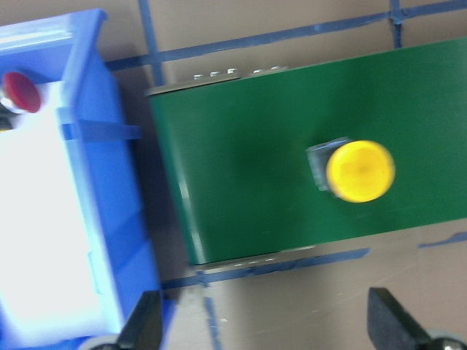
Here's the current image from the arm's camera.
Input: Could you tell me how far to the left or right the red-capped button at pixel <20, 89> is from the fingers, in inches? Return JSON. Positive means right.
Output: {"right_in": -7.9}
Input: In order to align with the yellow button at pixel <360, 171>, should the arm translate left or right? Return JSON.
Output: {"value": "right"}
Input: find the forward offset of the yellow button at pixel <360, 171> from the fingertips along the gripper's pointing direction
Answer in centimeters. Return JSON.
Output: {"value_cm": 8.9}
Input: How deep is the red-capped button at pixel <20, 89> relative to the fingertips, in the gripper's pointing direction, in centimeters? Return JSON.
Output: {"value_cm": 14.5}
